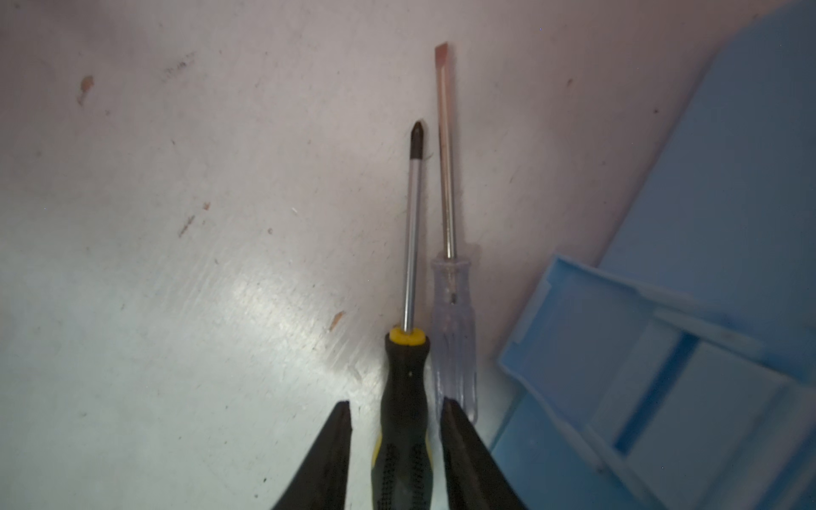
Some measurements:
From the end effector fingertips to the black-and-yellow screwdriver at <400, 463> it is 2.7 cm.
